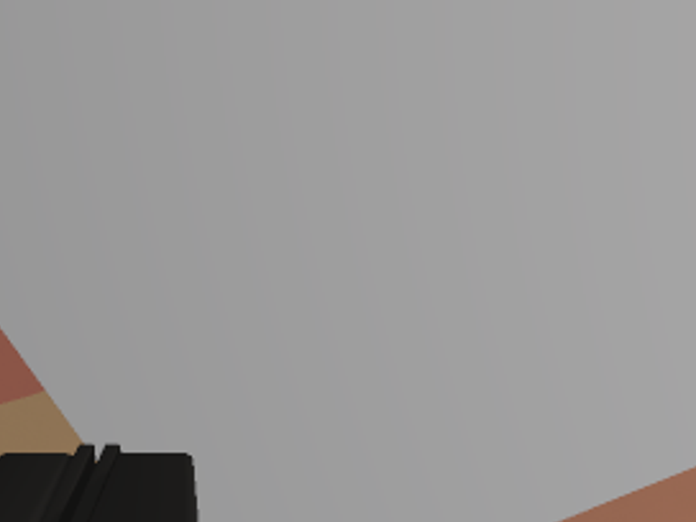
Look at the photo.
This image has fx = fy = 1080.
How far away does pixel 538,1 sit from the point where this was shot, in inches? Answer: 11.2 in.
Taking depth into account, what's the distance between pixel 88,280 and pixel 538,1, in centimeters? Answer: Straight line: 15.7 cm.
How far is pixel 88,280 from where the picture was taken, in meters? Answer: Its depth is about 0.332 m.
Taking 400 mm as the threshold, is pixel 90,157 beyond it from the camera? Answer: No
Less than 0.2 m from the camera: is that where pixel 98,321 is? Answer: No
